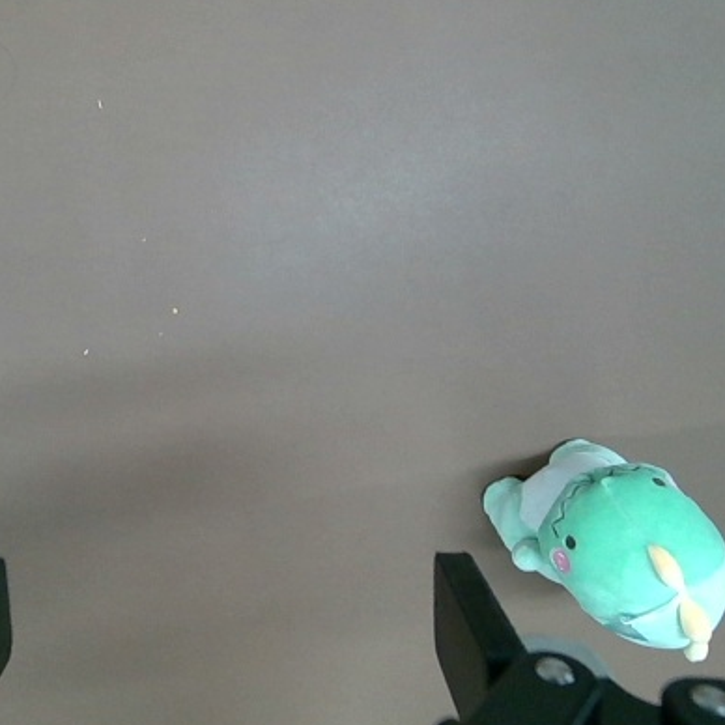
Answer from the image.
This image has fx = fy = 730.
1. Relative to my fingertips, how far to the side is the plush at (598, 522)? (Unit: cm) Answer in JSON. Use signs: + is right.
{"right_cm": 21.5}
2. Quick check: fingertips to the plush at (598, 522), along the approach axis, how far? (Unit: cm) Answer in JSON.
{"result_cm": 26.5}
